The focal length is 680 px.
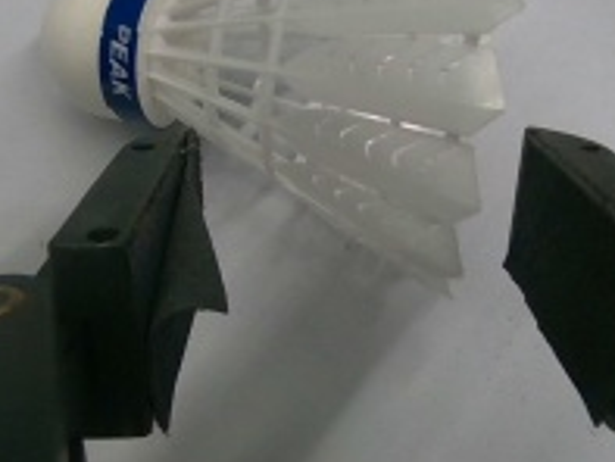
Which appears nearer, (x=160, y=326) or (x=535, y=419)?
(x=160, y=326)

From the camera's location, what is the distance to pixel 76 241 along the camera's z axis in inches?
2.92

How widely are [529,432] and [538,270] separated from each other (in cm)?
4.4

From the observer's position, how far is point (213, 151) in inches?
5.23

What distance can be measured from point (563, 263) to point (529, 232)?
1.1cm

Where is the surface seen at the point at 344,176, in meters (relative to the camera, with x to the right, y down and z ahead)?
(0.005, -0.008, 0.095)

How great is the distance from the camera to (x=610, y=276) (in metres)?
0.081

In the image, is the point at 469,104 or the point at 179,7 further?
the point at 179,7

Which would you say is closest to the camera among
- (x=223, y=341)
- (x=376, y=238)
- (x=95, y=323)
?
(x=95, y=323)

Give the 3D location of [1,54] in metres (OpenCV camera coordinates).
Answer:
(-0.059, -0.034, 0.131)

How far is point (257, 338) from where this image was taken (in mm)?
125

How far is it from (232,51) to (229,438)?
0.218 ft

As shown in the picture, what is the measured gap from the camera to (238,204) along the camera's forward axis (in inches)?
5.15

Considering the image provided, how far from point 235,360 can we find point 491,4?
76 mm

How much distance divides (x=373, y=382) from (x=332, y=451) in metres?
0.014

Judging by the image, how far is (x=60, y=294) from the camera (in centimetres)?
7.6

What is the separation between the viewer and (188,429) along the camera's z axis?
4.71 inches

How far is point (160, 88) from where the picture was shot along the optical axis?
4.36 inches

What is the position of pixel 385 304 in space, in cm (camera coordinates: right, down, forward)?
(1.5, 1.4, 13.0)

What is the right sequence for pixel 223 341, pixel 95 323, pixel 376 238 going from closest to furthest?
pixel 95 323 < pixel 376 238 < pixel 223 341

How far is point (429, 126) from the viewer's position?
0.086 metres

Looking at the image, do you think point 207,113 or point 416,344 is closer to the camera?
point 207,113

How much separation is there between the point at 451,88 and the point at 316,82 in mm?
22
